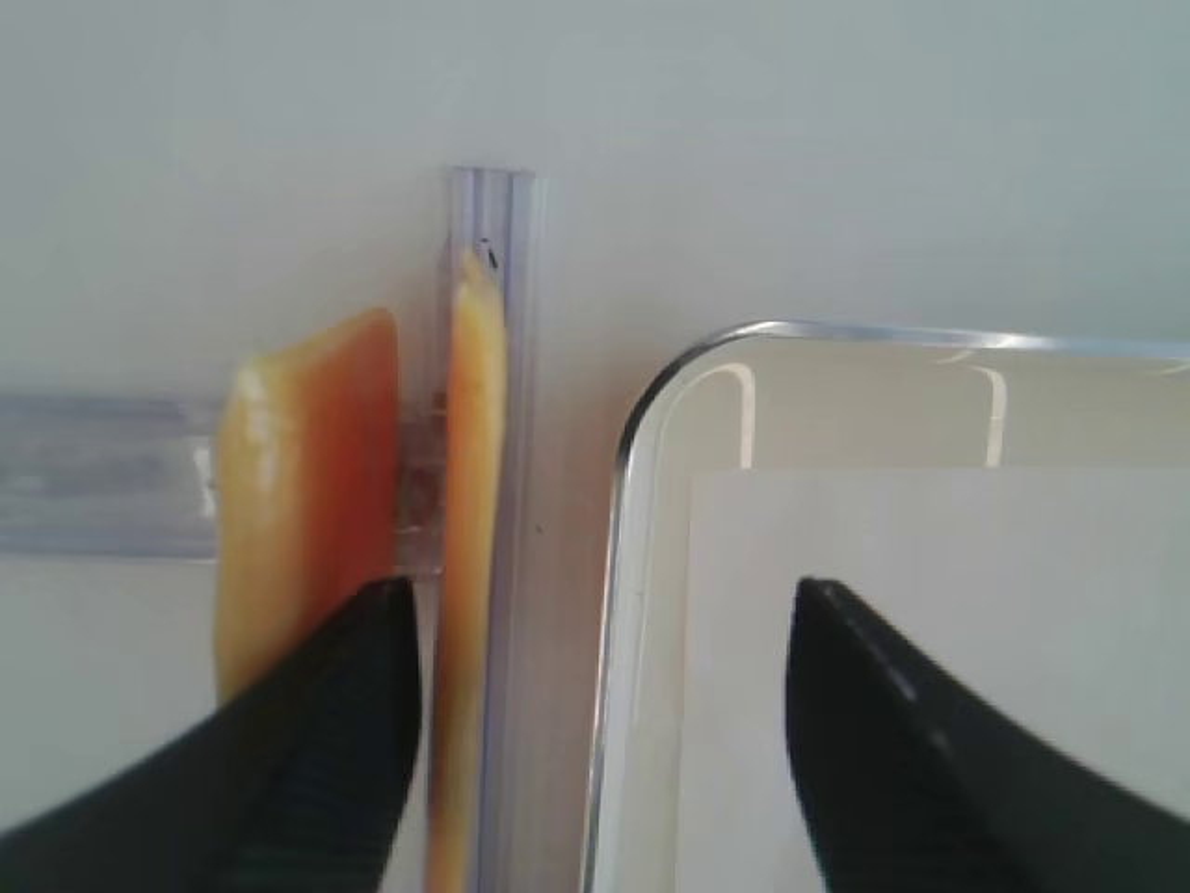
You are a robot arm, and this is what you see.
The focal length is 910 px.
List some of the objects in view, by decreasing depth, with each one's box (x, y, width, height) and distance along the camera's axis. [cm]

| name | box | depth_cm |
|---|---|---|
| white metal tray | [582, 322, 608, 571] | 19.9 |
| clear plastic strip | [0, 394, 443, 183] | 19.4 |
| clear plastic strip | [450, 167, 89, 726] | 18.2 |
| orange wedge | [214, 309, 184, 391] | 10.0 |

